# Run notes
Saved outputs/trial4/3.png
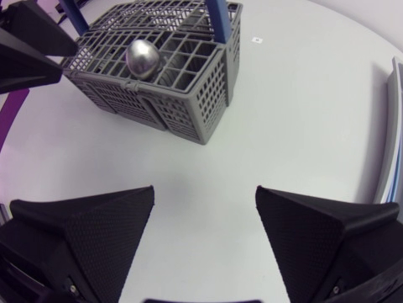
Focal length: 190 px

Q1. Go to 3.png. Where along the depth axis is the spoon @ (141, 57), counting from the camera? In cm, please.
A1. 13.7 centimetres

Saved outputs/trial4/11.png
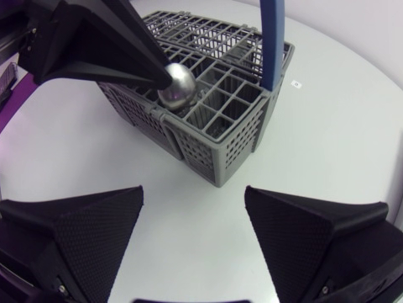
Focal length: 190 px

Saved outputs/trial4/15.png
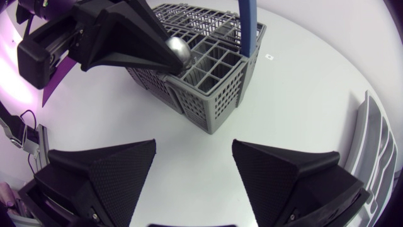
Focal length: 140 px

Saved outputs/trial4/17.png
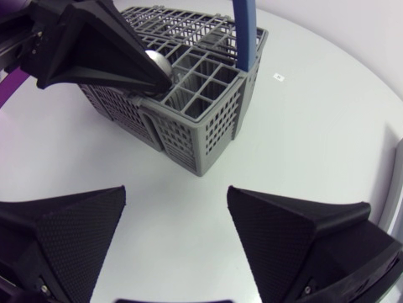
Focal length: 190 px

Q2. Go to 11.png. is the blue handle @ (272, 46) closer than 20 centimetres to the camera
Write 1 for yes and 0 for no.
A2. 1

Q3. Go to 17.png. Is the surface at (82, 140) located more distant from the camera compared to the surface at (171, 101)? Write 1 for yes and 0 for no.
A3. 1

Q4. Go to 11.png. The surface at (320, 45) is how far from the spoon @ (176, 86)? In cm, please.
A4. 42.2 centimetres

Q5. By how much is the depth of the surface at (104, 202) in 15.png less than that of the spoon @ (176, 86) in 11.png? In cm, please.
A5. 8.3 centimetres

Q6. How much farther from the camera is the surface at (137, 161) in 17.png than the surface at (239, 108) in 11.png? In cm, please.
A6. 10.0 centimetres

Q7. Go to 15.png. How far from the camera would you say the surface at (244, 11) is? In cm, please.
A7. 9.5 centimetres

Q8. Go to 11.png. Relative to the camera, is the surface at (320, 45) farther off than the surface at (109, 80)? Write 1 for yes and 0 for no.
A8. 1

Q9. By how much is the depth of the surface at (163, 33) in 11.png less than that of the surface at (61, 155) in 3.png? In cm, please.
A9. 10.0 centimetres

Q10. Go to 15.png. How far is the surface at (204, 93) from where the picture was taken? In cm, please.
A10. 12.2 centimetres

